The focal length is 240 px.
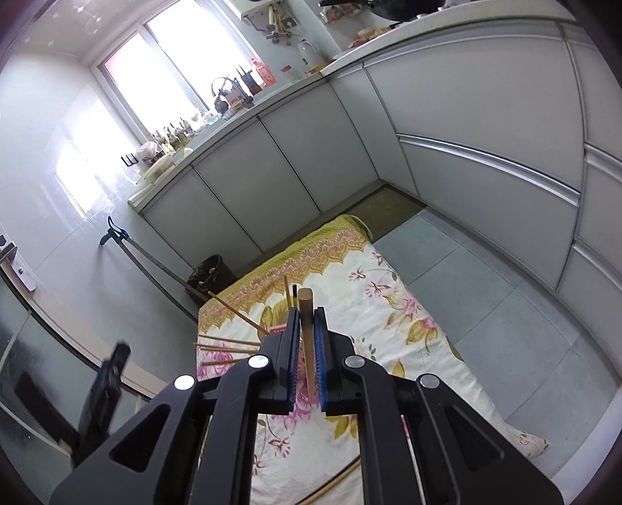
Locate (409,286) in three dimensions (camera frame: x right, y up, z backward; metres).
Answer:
(0.374, -0.109, -0.809)

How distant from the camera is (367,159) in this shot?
1228mm

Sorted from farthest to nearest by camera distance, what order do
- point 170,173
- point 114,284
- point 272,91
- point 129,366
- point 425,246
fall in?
point 272,91
point 170,173
point 425,246
point 114,284
point 129,366

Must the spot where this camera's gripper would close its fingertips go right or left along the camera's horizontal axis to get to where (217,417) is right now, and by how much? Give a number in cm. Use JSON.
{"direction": "left", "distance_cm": 2.5}

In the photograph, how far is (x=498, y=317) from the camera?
1.744ft

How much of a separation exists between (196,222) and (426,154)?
3.668 ft

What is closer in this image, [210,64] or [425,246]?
[425,246]

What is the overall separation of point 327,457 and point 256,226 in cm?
114.1

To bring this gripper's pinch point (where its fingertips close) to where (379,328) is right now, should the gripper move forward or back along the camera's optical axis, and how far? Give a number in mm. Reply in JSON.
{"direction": "forward", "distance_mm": 294}

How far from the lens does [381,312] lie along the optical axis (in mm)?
446

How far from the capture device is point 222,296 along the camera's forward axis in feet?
2.585

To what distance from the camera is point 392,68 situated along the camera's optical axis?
526 millimetres

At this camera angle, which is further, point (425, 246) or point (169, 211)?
point (169, 211)

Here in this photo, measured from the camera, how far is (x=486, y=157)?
0.445 m

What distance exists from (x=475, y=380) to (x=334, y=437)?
241 millimetres

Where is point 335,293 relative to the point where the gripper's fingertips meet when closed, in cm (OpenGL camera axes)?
(6.5, -4.8, -42.2)

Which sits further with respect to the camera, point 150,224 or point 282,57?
point 282,57

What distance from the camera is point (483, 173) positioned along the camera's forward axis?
1.634ft

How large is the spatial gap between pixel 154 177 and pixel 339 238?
118.2 cm

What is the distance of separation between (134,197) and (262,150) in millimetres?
760

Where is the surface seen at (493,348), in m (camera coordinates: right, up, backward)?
(0.528, -0.260, -0.487)

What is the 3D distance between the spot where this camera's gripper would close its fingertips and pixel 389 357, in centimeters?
30.9

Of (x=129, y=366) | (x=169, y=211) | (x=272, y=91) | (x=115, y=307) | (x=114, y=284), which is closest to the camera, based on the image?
(x=129, y=366)

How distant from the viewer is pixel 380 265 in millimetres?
534

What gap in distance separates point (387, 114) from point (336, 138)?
0.403m

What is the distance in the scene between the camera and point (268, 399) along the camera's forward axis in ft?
0.213

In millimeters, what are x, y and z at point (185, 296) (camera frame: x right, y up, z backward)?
(-609, -199, -1081)
